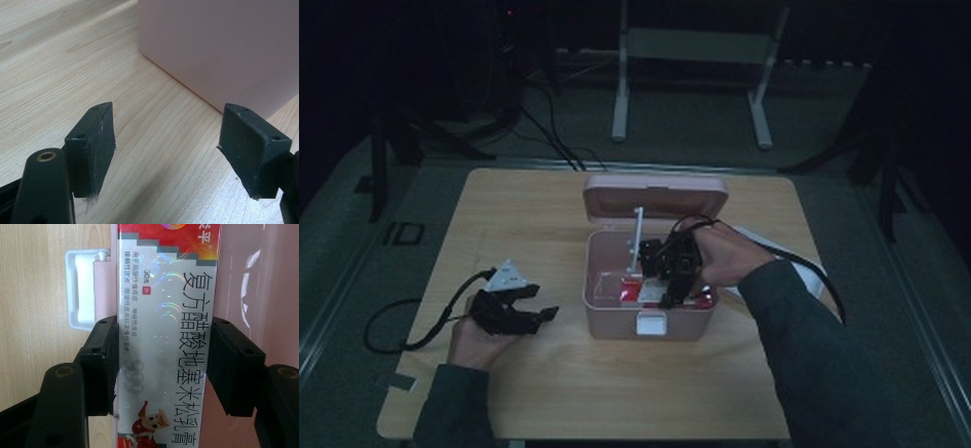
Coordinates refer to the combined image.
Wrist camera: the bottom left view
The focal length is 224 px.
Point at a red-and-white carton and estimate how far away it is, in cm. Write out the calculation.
Pixel: (166, 320)
Endpoints: (118, 322), (211, 326)
Apparent size = sqrt((211 - 118)^2 + (326 - 322)^2) = 93 px
True size ≈ 3.9 cm
Distance = focal length * true size / apparent size = 224 * 3.9 / 93 = 9.4 cm
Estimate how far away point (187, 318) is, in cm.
9.3
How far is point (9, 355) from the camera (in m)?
0.25
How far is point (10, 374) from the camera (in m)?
0.25
